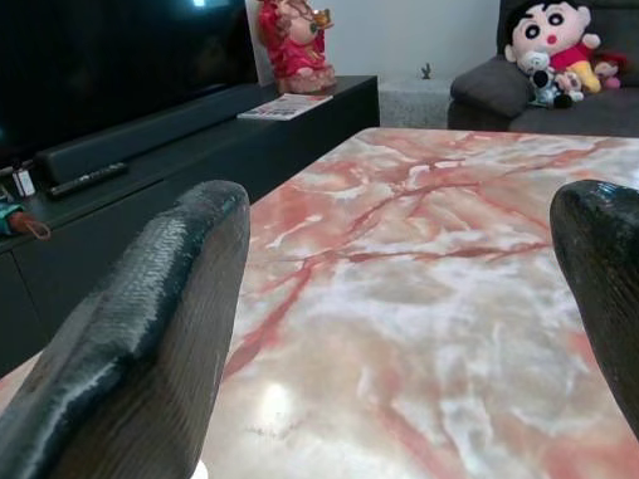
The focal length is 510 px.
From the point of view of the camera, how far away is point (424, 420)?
0.910 ft

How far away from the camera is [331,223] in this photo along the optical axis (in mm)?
506

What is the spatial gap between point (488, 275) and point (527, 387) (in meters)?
0.116

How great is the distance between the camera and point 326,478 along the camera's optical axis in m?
0.254

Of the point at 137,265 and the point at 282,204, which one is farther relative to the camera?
the point at 282,204

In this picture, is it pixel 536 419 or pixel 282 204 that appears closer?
pixel 536 419

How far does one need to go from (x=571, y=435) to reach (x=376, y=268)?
19.5 cm

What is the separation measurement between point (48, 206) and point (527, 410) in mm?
1058

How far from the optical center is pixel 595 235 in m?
0.080

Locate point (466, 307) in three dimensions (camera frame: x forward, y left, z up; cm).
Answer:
(35.9, -10.2, -4.7)

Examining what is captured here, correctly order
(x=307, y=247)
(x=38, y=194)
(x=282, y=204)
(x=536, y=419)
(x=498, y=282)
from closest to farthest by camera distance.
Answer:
(x=536, y=419) → (x=498, y=282) → (x=307, y=247) → (x=282, y=204) → (x=38, y=194)

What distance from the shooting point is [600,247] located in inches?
3.10

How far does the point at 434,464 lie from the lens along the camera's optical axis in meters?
0.253

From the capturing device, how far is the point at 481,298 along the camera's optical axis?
36.6 cm

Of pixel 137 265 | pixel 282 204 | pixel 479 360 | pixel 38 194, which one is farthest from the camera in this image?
pixel 38 194

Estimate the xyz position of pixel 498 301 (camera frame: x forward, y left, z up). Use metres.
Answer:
(0.361, -0.126, -0.043)

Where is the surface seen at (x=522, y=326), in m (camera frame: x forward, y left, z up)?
(0.333, -0.132, -0.056)

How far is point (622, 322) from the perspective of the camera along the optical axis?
7.6 centimetres

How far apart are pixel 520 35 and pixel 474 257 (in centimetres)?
167.4

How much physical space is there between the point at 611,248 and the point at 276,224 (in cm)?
45.2

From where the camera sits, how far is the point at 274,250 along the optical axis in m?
0.469

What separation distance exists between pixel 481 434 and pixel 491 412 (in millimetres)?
16

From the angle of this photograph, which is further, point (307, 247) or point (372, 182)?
point (372, 182)
